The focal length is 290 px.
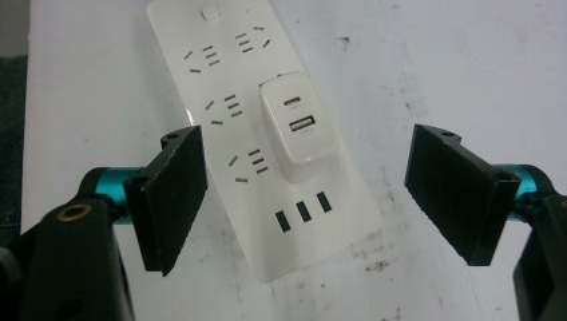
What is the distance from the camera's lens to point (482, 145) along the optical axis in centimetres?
22.2

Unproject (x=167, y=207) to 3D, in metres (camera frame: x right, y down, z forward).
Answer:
(-0.033, 0.014, 0.082)

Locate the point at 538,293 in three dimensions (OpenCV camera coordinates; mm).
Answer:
(53, 28, 61)

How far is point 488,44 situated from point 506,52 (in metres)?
0.01

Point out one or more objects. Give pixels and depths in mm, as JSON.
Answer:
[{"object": "charger", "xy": [298, 126], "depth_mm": 140}]

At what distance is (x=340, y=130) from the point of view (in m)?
0.22

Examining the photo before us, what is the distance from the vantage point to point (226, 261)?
198 millimetres

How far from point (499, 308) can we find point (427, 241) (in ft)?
0.20

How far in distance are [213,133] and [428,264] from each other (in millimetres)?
172

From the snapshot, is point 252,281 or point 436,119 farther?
point 436,119

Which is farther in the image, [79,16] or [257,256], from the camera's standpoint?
[79,16]

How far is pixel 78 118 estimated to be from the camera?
8.73 inches

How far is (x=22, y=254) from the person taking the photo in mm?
63

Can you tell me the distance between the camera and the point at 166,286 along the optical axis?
0.634ft

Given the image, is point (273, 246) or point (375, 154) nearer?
point (273, 246)

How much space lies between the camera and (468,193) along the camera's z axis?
0.08 metres

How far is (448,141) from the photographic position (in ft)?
0.30

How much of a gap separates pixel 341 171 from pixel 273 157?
0.04 metres
